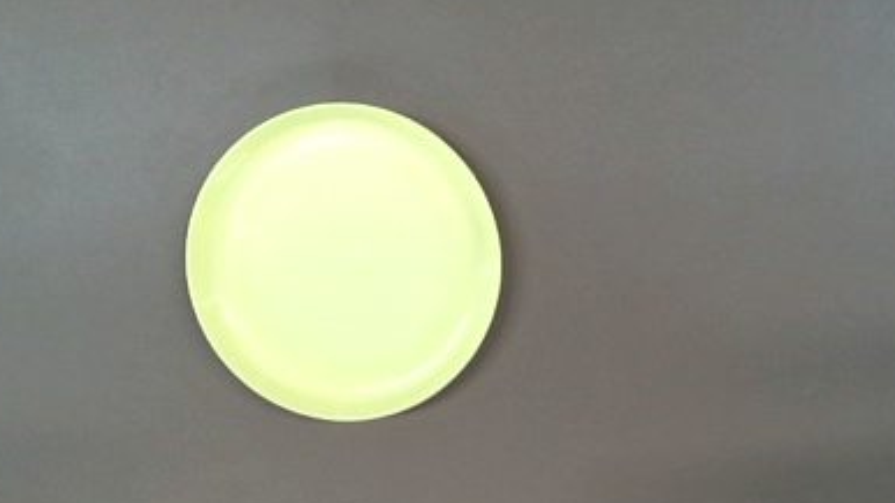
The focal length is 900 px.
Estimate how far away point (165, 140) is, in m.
0.538
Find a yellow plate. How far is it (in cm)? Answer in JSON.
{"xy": [342, 246], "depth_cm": 53.7}
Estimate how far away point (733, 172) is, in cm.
52.0
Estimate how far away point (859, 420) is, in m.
0.541
